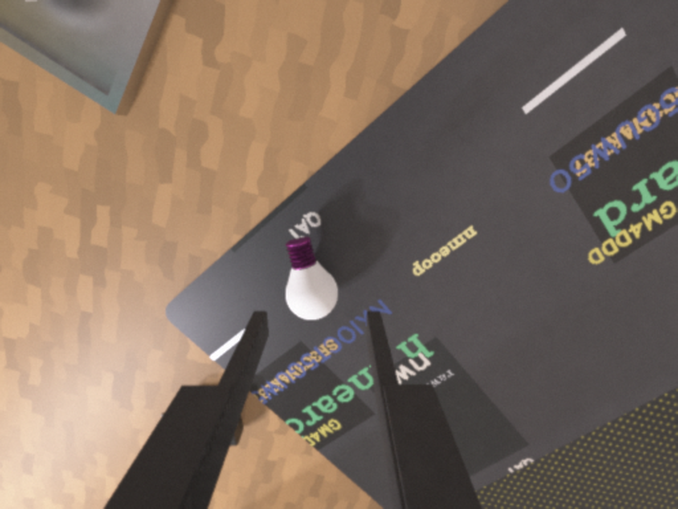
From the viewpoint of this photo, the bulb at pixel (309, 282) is 20.1cm away.
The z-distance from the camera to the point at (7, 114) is 20.1cm.
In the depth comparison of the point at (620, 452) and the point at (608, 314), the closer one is the point at (608, 314).
